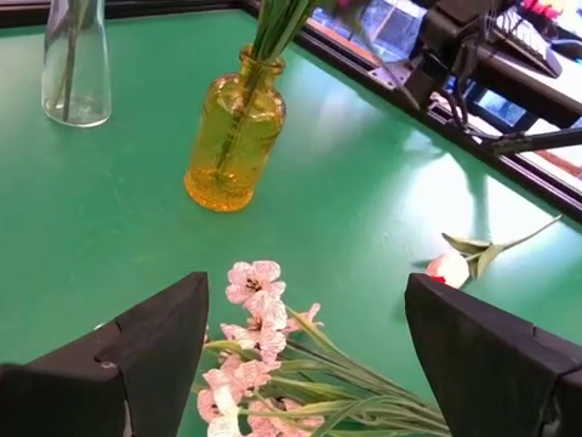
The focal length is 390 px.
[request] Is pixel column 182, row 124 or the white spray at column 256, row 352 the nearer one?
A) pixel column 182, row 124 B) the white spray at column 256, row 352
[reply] B
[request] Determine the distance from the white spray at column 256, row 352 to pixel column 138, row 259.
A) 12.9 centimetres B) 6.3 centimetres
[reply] A
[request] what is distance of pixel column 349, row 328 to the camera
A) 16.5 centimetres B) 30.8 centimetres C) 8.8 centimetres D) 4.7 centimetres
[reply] B
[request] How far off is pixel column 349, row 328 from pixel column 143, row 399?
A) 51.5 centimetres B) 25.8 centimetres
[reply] B
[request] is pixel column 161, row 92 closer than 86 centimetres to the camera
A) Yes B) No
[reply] A
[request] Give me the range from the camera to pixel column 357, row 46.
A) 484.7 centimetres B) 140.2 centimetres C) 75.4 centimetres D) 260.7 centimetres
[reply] C
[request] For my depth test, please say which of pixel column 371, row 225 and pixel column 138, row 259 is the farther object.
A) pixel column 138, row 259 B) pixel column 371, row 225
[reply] B
